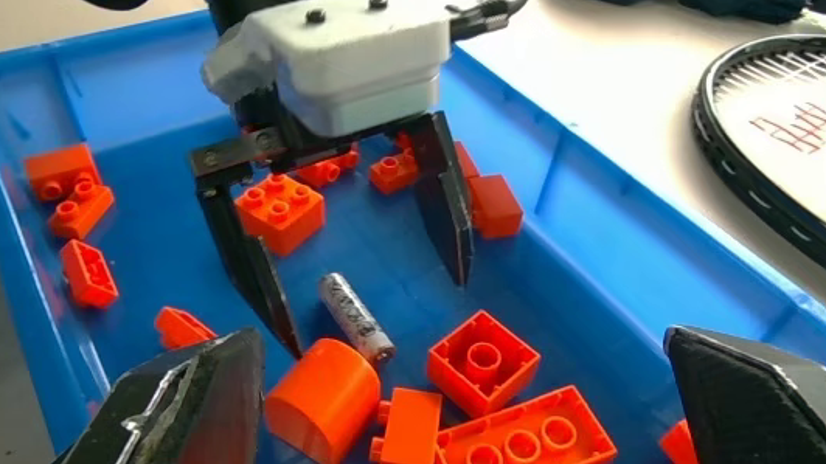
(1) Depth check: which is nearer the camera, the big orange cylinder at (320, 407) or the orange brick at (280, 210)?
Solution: The big orange cylinder, by the look of it.
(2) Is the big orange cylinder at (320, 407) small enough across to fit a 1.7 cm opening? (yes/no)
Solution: No
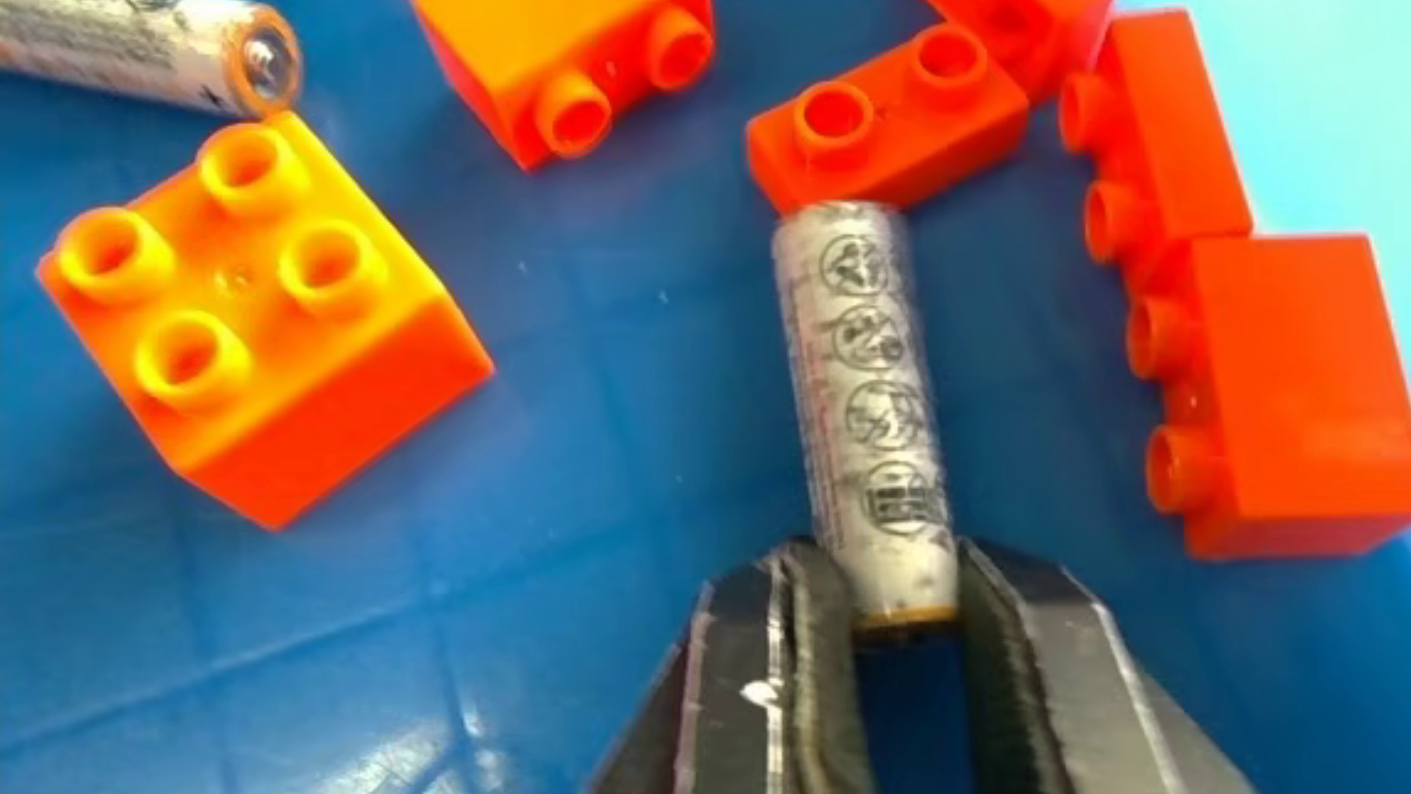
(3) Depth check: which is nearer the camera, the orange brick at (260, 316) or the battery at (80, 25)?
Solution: The orange brick, by the look of it.
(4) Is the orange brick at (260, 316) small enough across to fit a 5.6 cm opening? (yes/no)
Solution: Yes
